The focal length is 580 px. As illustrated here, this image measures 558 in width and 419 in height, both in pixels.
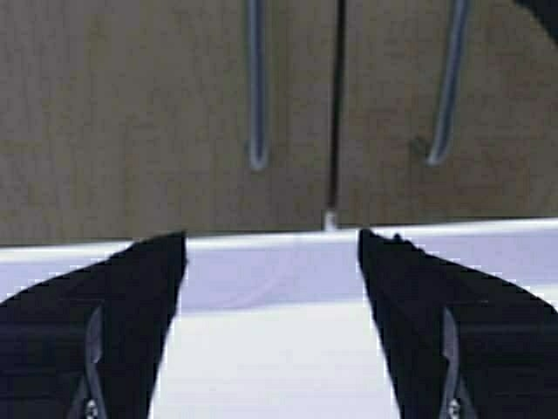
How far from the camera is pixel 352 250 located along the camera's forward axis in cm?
60.6

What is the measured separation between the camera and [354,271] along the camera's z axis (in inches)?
24.43
